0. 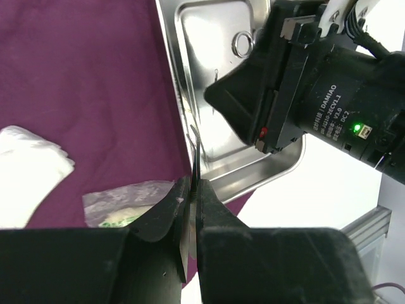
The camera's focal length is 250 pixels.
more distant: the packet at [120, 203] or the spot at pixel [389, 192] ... the spot at pixel [389, 192]
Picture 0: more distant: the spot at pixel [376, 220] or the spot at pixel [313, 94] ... the spot at pixel [376, 220]
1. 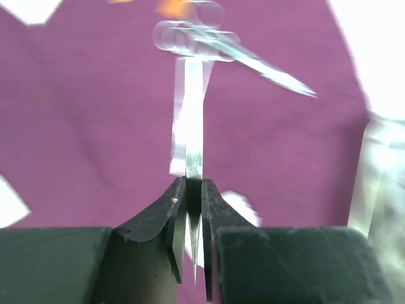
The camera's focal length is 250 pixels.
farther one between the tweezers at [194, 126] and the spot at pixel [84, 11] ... the spot at pixel [84, 11]
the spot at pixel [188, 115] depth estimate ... 134 millimetres
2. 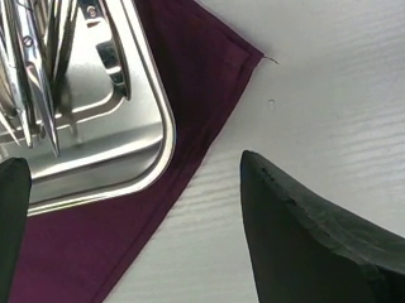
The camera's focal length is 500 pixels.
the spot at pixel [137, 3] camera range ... 231 millimetres
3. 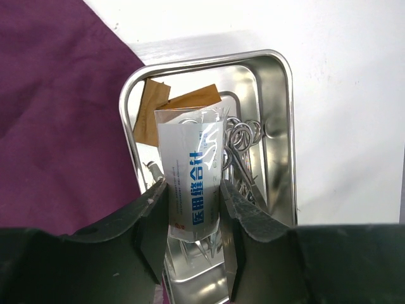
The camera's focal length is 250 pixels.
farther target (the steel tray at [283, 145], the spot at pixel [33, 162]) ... the steel tray at [283, 145]
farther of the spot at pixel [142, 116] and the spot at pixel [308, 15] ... the spot at pixel [308, 15]
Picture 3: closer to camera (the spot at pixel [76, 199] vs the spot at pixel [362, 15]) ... the spot at pixel [76, 199]
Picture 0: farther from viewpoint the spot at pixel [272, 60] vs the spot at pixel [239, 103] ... the spot at pixel [239, 103]
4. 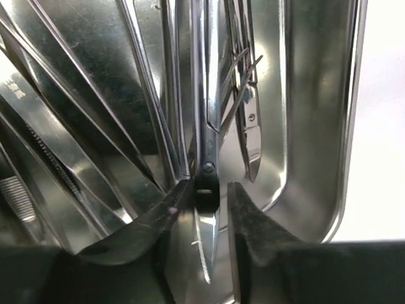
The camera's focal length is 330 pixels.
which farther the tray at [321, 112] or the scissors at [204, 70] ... the tray
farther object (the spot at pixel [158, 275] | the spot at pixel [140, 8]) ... the spot at pixel [140, 8]
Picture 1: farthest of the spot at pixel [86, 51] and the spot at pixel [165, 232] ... the spot at pixel [86, 51]
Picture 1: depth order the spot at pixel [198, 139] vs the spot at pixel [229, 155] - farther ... the spot at pixel [229, 155]
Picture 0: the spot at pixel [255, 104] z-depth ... 189 millimetres
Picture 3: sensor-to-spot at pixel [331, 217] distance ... 388 millimetres
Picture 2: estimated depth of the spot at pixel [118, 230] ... 270 millimetres
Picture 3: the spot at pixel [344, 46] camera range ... 317 millimetres
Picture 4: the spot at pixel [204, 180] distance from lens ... 146 millimetres
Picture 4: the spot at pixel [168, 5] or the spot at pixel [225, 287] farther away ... the spot at pixel [225, 287]
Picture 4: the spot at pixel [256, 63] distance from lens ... 163 millimetres
